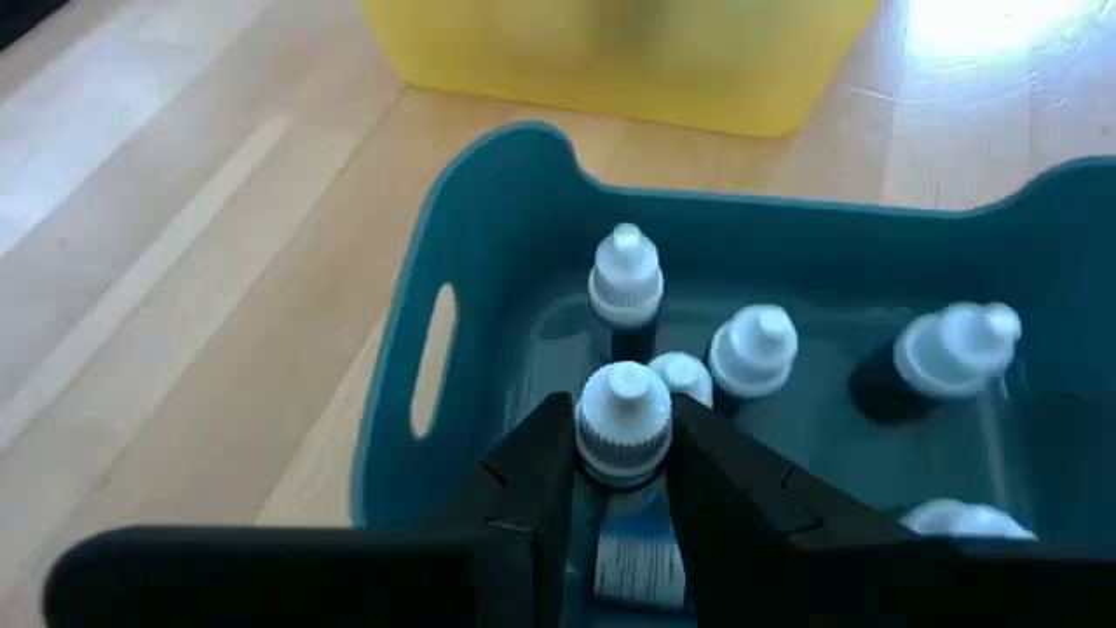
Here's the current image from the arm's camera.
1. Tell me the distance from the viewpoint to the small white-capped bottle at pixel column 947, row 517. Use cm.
I'd say 10.5 cm.
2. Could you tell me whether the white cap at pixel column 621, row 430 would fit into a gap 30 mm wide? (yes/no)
Yes
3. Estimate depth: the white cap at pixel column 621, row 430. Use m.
Roughly 0.086 m.
